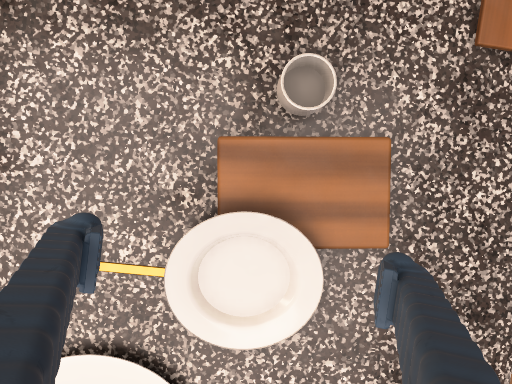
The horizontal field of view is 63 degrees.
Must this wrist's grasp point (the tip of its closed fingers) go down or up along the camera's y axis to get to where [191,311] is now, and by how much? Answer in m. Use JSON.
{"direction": "down", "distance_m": 0.086}

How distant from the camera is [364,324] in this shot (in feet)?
1.692

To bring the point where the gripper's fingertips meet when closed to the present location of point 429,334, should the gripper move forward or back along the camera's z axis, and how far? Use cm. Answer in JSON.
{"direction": "back", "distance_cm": 14.0}

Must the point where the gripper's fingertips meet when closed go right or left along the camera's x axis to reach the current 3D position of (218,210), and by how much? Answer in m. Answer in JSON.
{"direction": "left", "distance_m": 0.032}

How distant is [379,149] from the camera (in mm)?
479

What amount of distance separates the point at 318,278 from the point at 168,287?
0.555 ft

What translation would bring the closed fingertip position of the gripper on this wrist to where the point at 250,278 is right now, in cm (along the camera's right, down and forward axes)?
(0.5, 4.9, 19.0)

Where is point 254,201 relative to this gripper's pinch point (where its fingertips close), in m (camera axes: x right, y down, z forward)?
(0.009, -0.041, 0.179)

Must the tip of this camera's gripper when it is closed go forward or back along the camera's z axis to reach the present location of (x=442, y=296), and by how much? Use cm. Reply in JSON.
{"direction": "back", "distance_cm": 7.7}

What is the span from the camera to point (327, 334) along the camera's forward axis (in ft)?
1.689

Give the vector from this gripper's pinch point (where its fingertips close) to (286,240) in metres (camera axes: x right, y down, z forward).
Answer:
(0.044, 0.001, 0.160)

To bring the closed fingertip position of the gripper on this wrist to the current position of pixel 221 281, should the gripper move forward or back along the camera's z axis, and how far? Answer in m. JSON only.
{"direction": "forward", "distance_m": 0.190}

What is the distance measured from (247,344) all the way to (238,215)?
0.554ft

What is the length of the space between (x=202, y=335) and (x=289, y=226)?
17.2 centimetres

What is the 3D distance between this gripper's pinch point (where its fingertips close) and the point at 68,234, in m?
0.115

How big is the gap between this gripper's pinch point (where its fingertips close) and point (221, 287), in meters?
0.204

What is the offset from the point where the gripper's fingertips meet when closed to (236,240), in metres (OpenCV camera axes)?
(-0.011, 0.002, 0.172)

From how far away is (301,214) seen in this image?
0.481 meters

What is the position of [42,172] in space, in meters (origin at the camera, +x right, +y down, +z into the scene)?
(-0.250, -0.023, 0.491)

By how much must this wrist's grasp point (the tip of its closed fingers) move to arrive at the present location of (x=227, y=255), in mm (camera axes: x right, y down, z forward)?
(-21, 20, 178)
